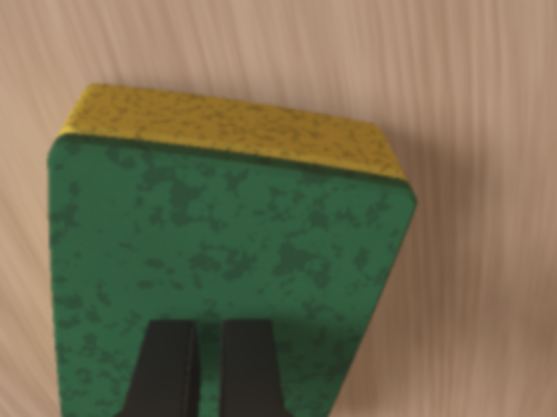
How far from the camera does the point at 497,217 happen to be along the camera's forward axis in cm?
14.8

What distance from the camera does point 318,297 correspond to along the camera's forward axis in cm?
11.6

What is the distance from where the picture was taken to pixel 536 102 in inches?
5.16

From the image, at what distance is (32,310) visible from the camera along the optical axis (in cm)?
15.3

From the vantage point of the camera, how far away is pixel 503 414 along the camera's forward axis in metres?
0.196

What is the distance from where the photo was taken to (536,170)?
141mm

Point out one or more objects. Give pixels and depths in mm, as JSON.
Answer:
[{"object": "sponge", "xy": [215, 242], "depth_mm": 107}]

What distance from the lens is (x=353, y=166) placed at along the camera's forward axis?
109 mm
